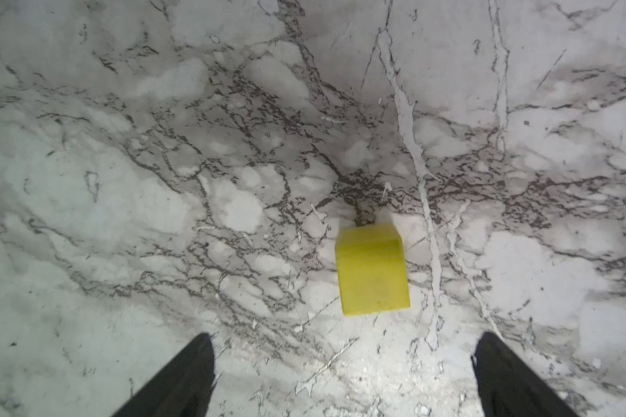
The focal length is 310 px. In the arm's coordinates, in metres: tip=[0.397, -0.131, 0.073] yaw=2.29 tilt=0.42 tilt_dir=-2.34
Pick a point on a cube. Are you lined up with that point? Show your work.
Cube: pixel (372, 275)
Where the gripper would land: (342, 297)
Offset right in the image ~ 0.014 m
Offset up in the image ~ 0.009 m
Image right, in the arm's axes = (cos(yaw), sin(yaw)) = (cos(2.29), sin(2.29)) = (-0.659, 0.752)
Image up, in the arm's axes = (-sin(yaw), cos(yaw)) = (-0.752, -0.659)
Move = offset right * image right + offset up * image up = 0.014 * (-0.659, 0.752) + 0.009 * (-0.752, -0.659) = (-0.016, 0.005) m
New position = tip + move = (0.397, -0.131) + (-0.016, 0.005) = (0.381, -0.126) m
Distance to move = sqrt((-0.016)**2 + 0.005**2) = 0.017 m
Lined up (within 0.02 m)? 0.017 < 0.02, so yes
